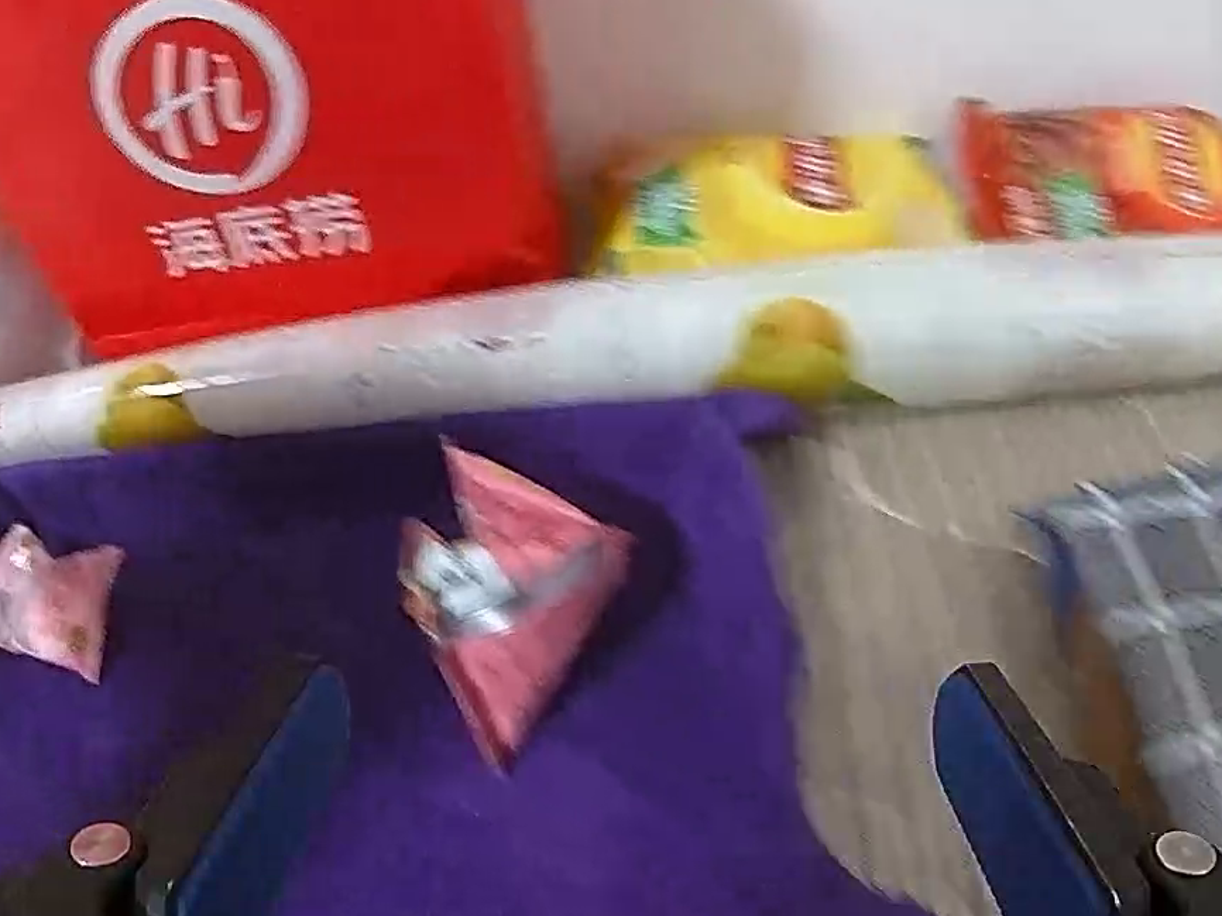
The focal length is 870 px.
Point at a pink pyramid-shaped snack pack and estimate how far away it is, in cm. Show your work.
Location: (518, 609)
Endpoints: (445, 679), (548, 490)
Apparent span = √((548 - 445)² + (679 - 490)²) = 215 px
Actual span ≈ 6.4 cm
Depth = focal length · actual span / apparent span = 870 · 6.4 / 215 = 25.9 cm
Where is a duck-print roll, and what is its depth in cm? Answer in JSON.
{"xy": [765, 340], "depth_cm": 29.3}
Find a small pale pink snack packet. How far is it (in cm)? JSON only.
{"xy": [45, 601], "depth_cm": 27.5}
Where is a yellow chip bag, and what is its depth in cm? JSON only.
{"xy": [765, 199], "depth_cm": 35.9}
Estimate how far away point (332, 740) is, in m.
0.097
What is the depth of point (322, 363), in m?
0.297
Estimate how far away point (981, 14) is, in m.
0.377
